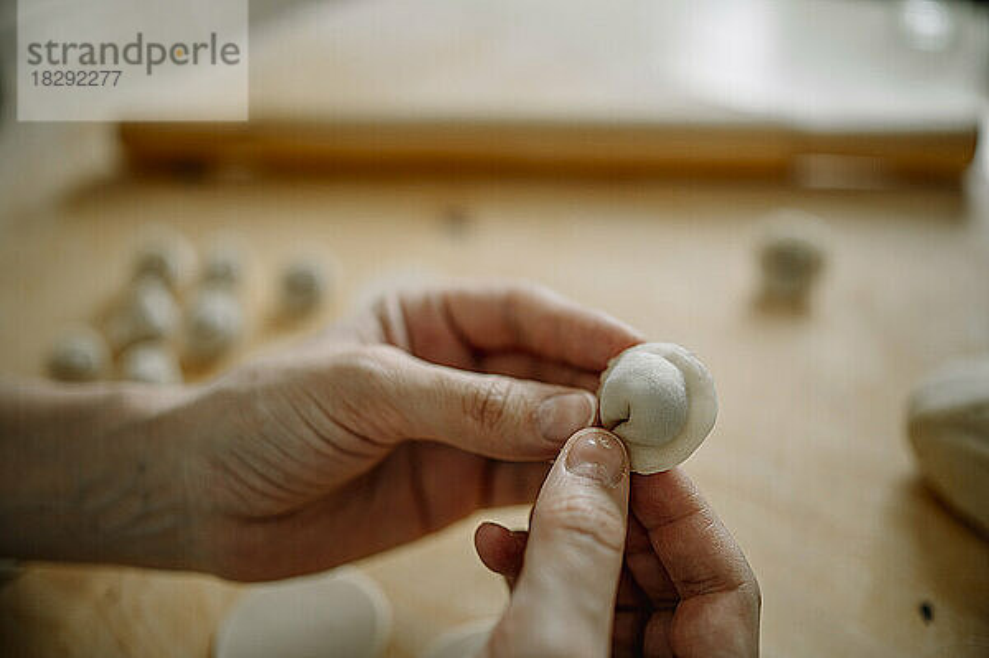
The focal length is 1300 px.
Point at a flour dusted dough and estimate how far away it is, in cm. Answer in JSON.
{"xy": [955, 436], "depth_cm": 49.4}
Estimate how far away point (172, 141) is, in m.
0.691
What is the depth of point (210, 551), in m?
0.477
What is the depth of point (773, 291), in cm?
61.3
